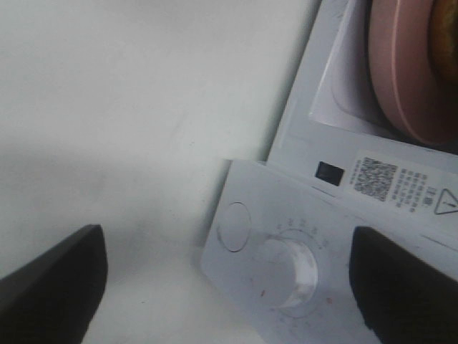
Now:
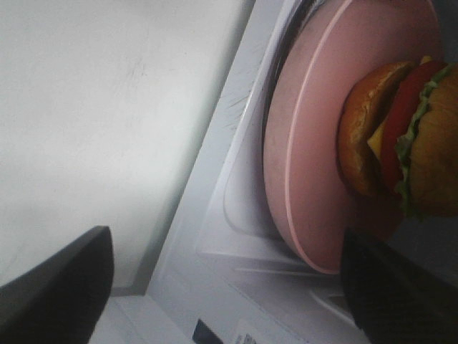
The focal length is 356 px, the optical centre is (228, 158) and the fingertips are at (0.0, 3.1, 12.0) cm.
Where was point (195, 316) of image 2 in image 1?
[316, 160]
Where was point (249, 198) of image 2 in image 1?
[352, 89]
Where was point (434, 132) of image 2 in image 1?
out of view
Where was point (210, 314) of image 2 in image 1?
[329, 155]
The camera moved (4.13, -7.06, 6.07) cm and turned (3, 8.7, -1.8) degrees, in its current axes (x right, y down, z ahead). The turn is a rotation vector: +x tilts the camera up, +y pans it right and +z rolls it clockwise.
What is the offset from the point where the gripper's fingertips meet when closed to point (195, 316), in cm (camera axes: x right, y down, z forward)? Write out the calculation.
Match in image 1: (316, 160)
Lens distortion: small
Without the rotation = (316, 160) rotated by (-3, -8.7, 1.8) degrees = (260, 180)
Parallax in y = 180 - 316 = -136 px
Pixels from centre = 180 - 158 = 22 px
Depth = (focal length × move down - pixels from centre × move ahead) / parallax = (356 × (-7.06) - 22 × 6.07) / (-136) = (-2513.36 - 133.54) / (-136) = -2646.9 / (-136) = 19.5 cm
Right of the camera = (x - centre x) × depth / focal length = (195 - 228) × 19.5 / 356 = -1.8 cm
Down from the camera = (y - centre y) × depth / focal length = (316 - 158) × 19.5 / 356 = 8.7 cm
Offset = (right, down, depth) - fingertips = (-1.8, 8.7, 19.5) - (0.0, 3.1, 12.0) = (-1.8, 5.6, 7.5) cm
Between the fingers? no
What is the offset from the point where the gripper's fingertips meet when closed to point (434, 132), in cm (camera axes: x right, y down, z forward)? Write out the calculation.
Match in image 1: out of view, so can't triangulate
Estimated depth ≈ 21.8 cm
Right of the camera ≈ 12.4 cm
Down from the camera ≈ -1.5 cm
Offset = (right, down, depth) - fingertips = (12.4, -1.5, 21.8) - (0.0, 3.1, 12.0) = (12.4, -4.6, 9.8) cm
Between the fingers? no
